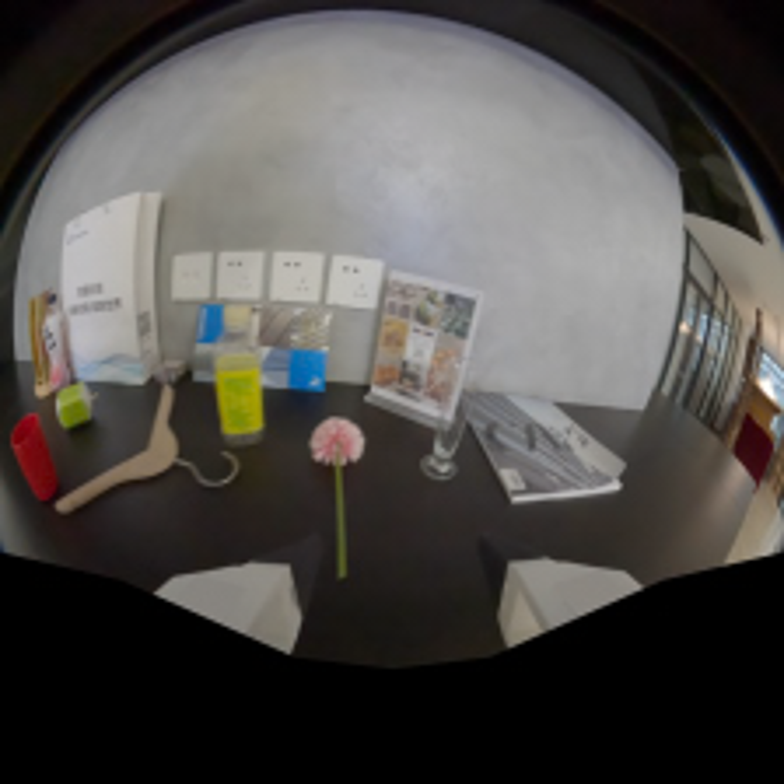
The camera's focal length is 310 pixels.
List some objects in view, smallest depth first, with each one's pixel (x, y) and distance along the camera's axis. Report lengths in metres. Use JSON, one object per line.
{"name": "wooden clothes hanger", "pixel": [162, 449], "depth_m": 0.293}
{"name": "yellow bottle", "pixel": [236, 362], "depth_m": 0.316}
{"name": "pink flower", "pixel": [337, 439], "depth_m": 0.356}
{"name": "small glass cup", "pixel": [442, 463], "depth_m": 0.377}
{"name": "white wall socket", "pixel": [190, 274], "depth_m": 0.423}
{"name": "magazine", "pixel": [537, 453], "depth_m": 0.431}
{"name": "white wall socket", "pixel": [239, 274], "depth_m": 0.443}
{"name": "magazine", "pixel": [428, 327], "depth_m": 0.447}
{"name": "white wall socket", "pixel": [295, 274], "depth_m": 0.461}
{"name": "white wall socket", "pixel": [355, 281], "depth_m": 0.481}
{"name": "magazine", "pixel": [292, 341], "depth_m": 0.497}

